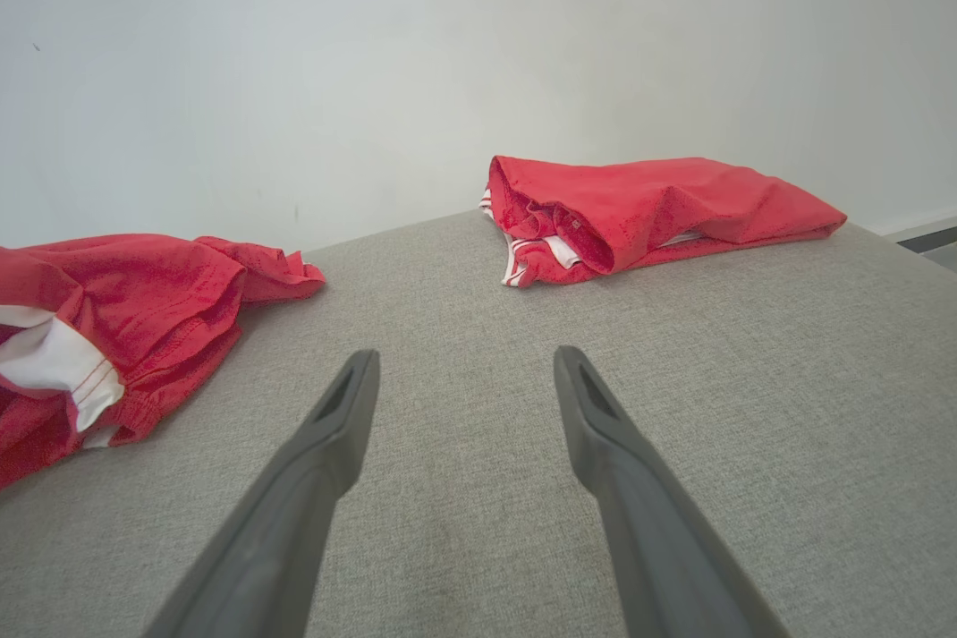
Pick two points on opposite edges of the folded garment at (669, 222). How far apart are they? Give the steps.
True size ≈ 23.3 cm
Edges: (494, 221), (842, 224)
Apparent size = √((842 − 494)² + (224 − 221)²) = 348 px
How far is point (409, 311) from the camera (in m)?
0.279
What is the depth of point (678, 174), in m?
0.304
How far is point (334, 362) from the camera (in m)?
0.252
